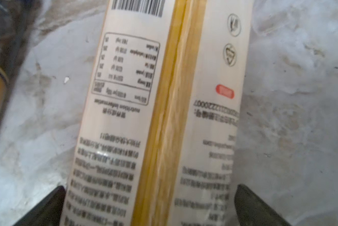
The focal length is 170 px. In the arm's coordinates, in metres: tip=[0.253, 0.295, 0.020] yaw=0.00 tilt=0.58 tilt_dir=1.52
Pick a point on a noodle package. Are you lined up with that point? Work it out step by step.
Noodle package: at (149, 72)
Where the gripper would land: (149, 194)
Gap right in the image ≈ 0.000 m
Gap up in the image ≈ 0.060 m
Image right, in the arm's axes = (cos(yaw), sin(yaw)) = (cos(0.00), sin(0.00)) = (1.000, 0.000)
Image up, in the arm's axes = (-sin(yaw), cos(yaw)) = (0.000, 1.000)
Move = gap right * image right + gap up * image up = 0.000 * (1.000, 0.000) + 0.060 * (0.000, 1.000) = (0.000, 0.060) m
Goal = tip + move = (0.253, 0.295) + (0.000, 0.060) = (0.253, 0.355) m
Distance to move = sqrt(0.000^2 + 0.060^2) = 0.060 m
Lined up (within 0.02 m)? 0.060 >= 0.02, so no
